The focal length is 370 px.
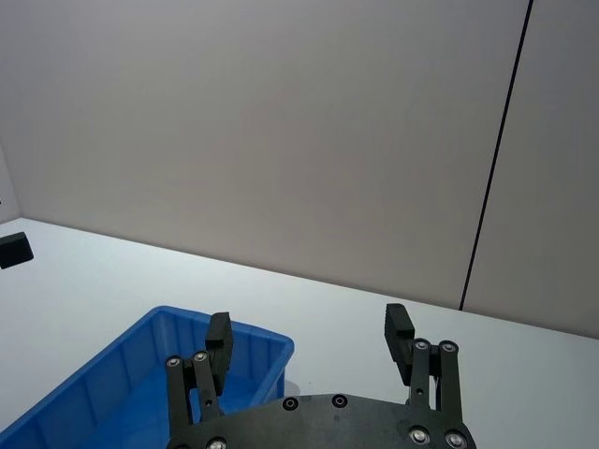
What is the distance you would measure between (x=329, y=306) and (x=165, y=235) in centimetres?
37.7

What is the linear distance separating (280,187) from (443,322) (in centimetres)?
32.6

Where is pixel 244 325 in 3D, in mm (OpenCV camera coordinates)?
(-59, 113, 414)

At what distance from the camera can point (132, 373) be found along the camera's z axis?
402mm

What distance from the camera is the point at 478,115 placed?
472mm

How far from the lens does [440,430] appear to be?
0.315 ft

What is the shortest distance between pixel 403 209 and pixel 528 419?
0.970ft

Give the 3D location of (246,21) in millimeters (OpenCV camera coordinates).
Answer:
(-74, -298, 537)

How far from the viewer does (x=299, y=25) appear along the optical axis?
1.680ft

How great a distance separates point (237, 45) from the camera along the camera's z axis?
55.4 cm

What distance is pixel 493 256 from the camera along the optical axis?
528 millimetres

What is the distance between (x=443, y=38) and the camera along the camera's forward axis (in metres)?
0.456

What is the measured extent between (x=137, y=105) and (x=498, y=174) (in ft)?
1.960

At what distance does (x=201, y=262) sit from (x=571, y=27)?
0.635 meters

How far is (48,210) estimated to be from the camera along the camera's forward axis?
0.851 meters

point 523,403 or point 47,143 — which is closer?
point 523,403

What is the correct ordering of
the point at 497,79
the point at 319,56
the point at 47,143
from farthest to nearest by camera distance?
1. the point at 47,143
2. the point at 319,56
3. the point at 497,79

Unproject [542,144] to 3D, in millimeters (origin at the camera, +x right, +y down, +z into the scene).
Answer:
(307, -101, 457)

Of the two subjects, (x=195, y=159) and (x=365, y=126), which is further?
(x=195, y=159)

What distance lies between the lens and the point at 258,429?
0.322 feet

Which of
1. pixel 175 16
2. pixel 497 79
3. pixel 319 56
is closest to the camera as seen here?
pixel 497 79

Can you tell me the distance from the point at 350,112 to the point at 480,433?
0.420 meters

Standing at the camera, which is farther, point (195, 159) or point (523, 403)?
point (195, 159)
